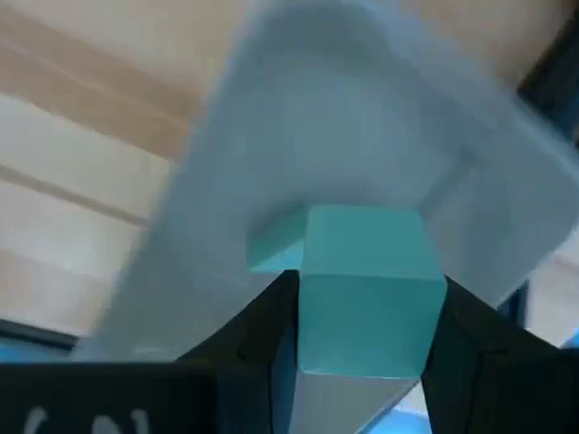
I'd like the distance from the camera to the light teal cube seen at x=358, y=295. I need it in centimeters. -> approximately 8.1 centimeters
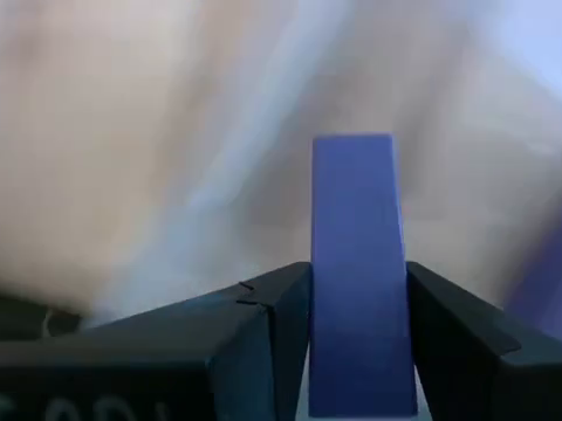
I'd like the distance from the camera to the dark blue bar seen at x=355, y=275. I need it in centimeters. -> approximately 9.3 centimeters
